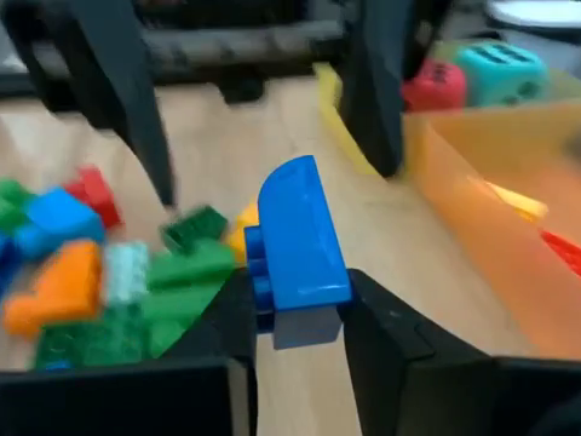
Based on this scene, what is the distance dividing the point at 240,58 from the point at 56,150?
14.12 inches

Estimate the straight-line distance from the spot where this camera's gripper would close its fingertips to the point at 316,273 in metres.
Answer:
0.011

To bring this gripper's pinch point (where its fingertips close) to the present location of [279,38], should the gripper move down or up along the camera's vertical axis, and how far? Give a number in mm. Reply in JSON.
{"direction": "up", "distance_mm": 98}

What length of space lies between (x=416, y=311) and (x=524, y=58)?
1.531 feet

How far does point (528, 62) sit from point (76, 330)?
0.494m

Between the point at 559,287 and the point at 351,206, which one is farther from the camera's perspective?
the point at 351,206

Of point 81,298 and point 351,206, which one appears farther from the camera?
point 351,206

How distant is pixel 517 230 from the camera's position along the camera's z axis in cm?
26.4

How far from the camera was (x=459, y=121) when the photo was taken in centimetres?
37.4

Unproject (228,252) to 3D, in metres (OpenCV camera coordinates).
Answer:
(-0.046, 0.025, 0.283)

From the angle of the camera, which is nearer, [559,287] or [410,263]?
[559,287]

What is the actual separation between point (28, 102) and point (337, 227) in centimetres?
47.7

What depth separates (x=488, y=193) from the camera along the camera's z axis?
0.952 ft

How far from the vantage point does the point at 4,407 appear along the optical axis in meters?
0.034

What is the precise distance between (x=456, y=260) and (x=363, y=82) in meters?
0.219

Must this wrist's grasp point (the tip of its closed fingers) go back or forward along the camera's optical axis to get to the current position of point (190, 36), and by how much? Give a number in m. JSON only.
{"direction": "forward", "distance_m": 0.055}

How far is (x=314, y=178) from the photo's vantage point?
12.0 cm

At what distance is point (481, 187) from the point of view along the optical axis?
0.974 feet

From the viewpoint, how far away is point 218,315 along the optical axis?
0.248 feet

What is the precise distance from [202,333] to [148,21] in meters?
0.144

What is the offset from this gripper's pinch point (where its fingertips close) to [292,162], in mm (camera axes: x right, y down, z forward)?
(-2, -36, 15)

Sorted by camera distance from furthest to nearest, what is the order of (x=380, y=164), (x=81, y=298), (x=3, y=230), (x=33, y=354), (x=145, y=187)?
(x=145, y=187)
(x=3, y=230)
(x=81, y=298)
(x=33, y=354)
(x=380, y=164)

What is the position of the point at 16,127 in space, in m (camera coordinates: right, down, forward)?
(-0.350, -0.115, 0.471)

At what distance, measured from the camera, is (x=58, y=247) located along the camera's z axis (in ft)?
0.979

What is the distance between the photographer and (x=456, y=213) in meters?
0.337

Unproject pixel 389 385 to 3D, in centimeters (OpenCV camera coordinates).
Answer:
(1.7, 3.0, 7.1)

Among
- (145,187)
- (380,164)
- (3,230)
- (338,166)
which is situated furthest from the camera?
(338,166)
